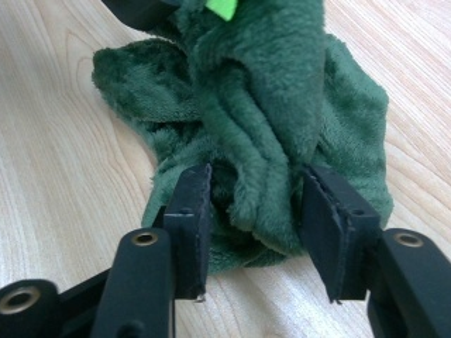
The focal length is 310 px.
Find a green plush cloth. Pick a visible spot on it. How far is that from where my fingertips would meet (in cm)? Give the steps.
Where the fingertips would meet: pixel (254, 186), depth ≈ 11.2 cm
Green plush cloth: pixel (247, 95), depth ≈ 11.7 cm
Ahead = object depth − fingertip depth = 11.7 − 11.2 = 0.5 cm
Right of the fingertips ≈ -0.2 cm
Down from the fingertips ≈ -3.5 cm
Total distance = √(ahead² + right² + down²) = √(0.5² + (-0.2)² + (-3.5)²) = 3.5 cm
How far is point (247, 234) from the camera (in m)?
0.11
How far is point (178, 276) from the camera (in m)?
0.07
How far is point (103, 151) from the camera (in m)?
0.17
